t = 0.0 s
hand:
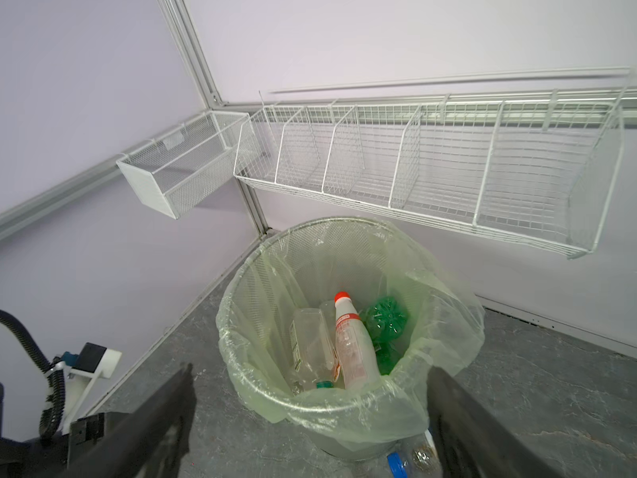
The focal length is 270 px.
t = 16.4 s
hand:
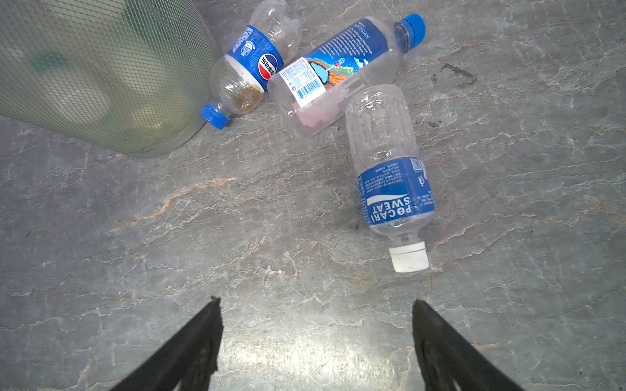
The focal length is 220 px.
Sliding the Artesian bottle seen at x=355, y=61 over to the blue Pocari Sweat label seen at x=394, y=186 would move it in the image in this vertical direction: down.
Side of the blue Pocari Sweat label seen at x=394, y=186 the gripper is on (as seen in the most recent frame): left
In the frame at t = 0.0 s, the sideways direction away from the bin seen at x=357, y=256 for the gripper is left.
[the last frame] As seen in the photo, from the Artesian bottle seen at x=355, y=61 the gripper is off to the left.
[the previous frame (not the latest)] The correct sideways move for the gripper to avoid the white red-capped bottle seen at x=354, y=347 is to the left.
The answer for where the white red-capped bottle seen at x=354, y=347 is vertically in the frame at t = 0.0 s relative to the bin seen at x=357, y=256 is down.
